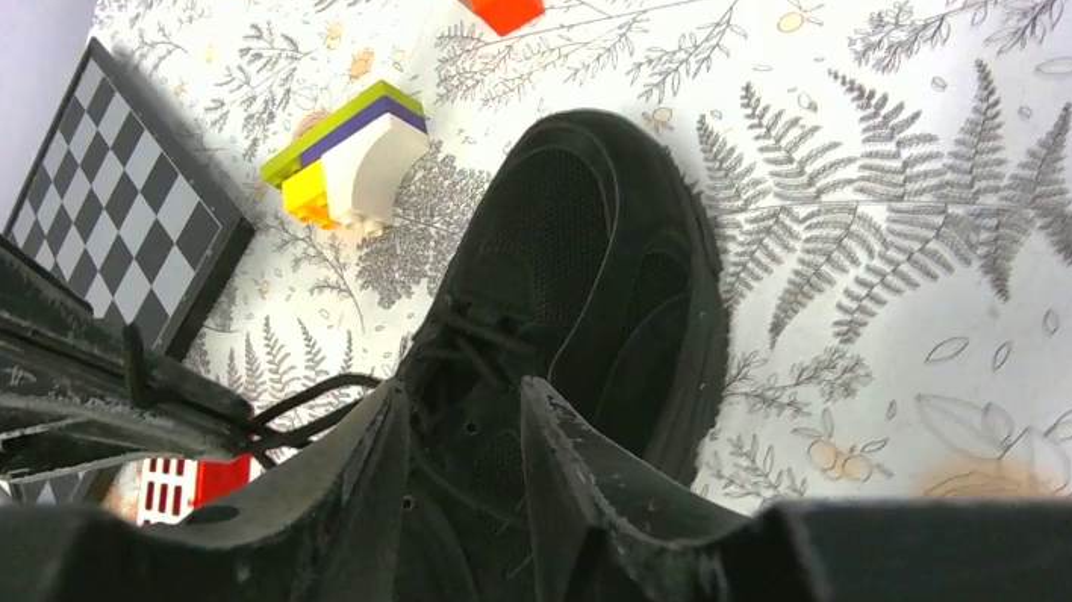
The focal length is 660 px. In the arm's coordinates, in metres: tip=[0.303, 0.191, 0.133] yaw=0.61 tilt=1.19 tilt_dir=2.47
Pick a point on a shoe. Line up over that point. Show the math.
Shoe: at (579, 303)
Spot straight below the gripper: (661, 416)
Offset right in the picture ~ -0.001 m
Offset up in the picture ~ 0.033 m
Picture right, in the arm's axes = (cos(yaw), sin(yaw)) = (cos(0.61), sin(0.61)) = (0.820, 0.573)
Picture up, in the arm's axes = (-sin(yaw), cos(yaw)) = (-0.573, 0.820)
Move = offset right * picture right + offset up * picture up = -0.001 * (0.820, 0.573) + 0.033 * (-0.573, 0.820) = (-0.020, 0.026) m
Target = tip + move = (0.303, 0.191) + (-0.020, 0.026) = (0.283, 0.217) m
Distance to move = sqrt((-0.020)**2 + 0.026**2) = 0.033 m
Already lined up (within 0.02 m)? 0.033 >= 0.02, so no
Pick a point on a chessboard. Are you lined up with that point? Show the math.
Chessboard: at (127, 223)
Spot straight below the gripper: (661, 416)
Offset right in the picture ~ -0.374 m
Offset up in the picture ~ 0.151 m
Picture right, in the arm's axes = (cos(yaw), sin(yaw)) = (cos(0.61), sin(0.61)) = (0.820, 0.573)
Picture up, in the arm's axes = (-sin(yaw), cos(yaw)) = (-0.573, 0.820)
Move = offset right * picture right + offset up * picture up = -0.374 * (0.820, 0.573) + 0.151 * (-0.573, 0.820) = (-0.393, -0.090) m
Target = tip + move = (0.303, 0.191) + (-0.393, -0.090) = (-0.090, 0.101) m
Distance to move = sqrt((-0.393)**2 + (-0.090)**2) = 0.403 m
Lined up (within 0.02 m)? 0.403 >= 0.02, so no
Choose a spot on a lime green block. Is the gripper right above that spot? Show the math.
Lime green block: at (279, 167)
Spot straight below the gripper: (661, 416)
Offset right in the picture ~ -0.192 m
Offset up in the picture ~ 0.142 m
Picture right, in the arm's axes = (cos(yaw), sin(yaw)) = (cos(0.61), sin(0.61)) = (0.820, 0.573)
Picture up, in the arm's axes = (-sin(yaw), cos(yaw)) = (-0.573, 0.820)
Move = offset right * picture right + offset up * picture up = -0.192 * (0.820, 0.573) + 0.142 * (-0.573, 0.820) = (-0.239, 0.006) m
Target = tip + move = (0.303, 0.191) + (-0.239, 0.006) = (0.064, 0.197) m
Distance to move = sqrt((-0.239)**2 + 0.006**2) = 0.239 m
Lined up (within 0.02 m)? 0.239 >= 0.02, so no
